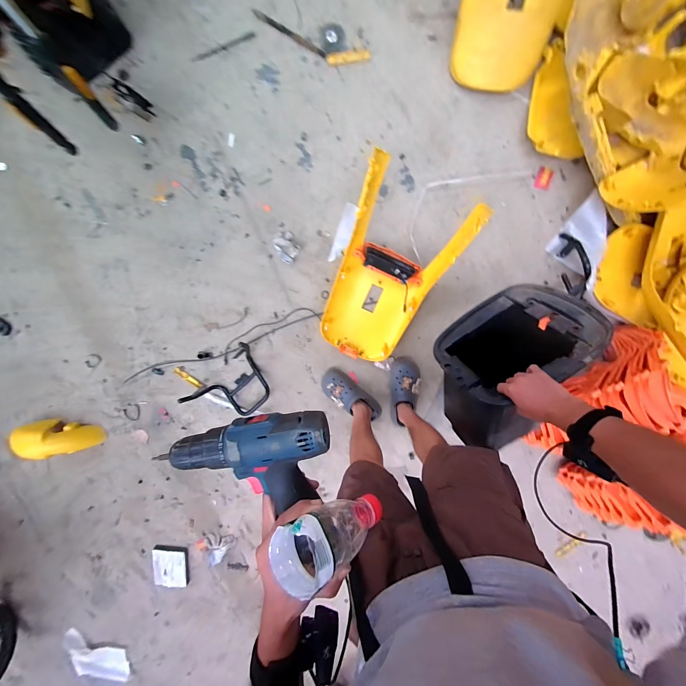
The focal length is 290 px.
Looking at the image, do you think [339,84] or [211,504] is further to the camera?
[211,504]

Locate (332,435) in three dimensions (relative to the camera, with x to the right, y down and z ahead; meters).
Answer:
(-0.043, 0.381, 1.204)

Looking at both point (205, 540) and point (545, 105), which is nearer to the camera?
point (545, 105)

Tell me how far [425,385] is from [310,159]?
0.951 m

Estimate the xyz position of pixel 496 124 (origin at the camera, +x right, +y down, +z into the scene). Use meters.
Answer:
(0.525, -0.746, 1.002)

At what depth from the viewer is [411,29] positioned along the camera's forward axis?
3.221 ft

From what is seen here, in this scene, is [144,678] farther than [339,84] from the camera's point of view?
Yes

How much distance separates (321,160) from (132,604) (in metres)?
1.979

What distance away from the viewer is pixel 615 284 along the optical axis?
1.054 m

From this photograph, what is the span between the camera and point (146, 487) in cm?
121.1

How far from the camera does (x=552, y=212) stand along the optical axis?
3.399 feet

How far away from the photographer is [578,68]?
881 mm

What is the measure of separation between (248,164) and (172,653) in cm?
214.3

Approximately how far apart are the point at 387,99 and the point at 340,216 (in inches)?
16.54

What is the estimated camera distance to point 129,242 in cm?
111.8

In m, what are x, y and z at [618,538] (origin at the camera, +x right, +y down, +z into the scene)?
(1.107, 0.783, 1.176)

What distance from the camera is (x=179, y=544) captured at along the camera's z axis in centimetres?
125.6

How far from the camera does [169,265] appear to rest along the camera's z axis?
1114mm

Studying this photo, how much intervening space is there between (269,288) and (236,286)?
125 mm

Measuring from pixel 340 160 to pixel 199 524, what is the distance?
1.578 meters

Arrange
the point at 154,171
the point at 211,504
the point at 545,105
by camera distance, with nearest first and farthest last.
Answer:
the point at 545,105, the point at 154,171, the point at 211,504

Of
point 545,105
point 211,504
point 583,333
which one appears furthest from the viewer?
point 211,504

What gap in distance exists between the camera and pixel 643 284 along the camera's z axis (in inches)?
38.34
